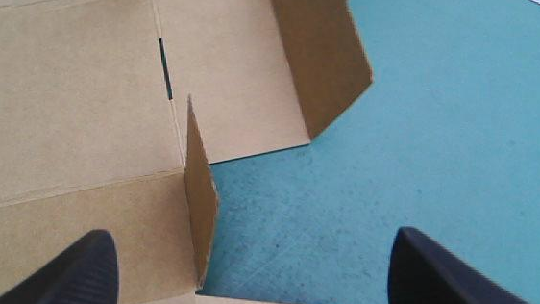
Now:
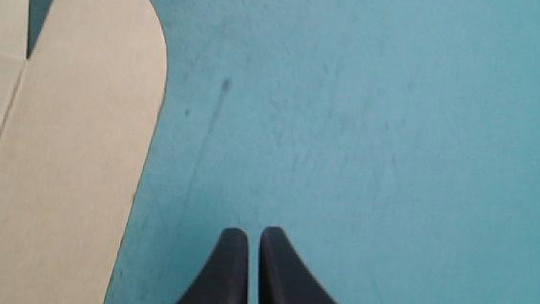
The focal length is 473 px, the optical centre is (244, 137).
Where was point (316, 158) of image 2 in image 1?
out of view
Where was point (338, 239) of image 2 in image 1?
out of view
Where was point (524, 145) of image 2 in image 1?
out of view
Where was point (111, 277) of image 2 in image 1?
out of view
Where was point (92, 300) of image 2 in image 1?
out of view
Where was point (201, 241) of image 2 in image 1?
out of view
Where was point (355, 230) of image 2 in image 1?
out of view
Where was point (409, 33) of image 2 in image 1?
out of view
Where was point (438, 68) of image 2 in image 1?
out of view
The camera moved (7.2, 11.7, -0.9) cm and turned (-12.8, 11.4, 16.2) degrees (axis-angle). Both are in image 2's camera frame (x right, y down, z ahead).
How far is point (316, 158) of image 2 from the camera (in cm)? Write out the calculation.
Same point in image 1: out of view, so can't triangulate
Depth by eye ≈ 37.3 cm
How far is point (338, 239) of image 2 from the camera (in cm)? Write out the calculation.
Same point in image 1: out of view, so can't triangulate
Depth by eye ≈ 36.5 cm
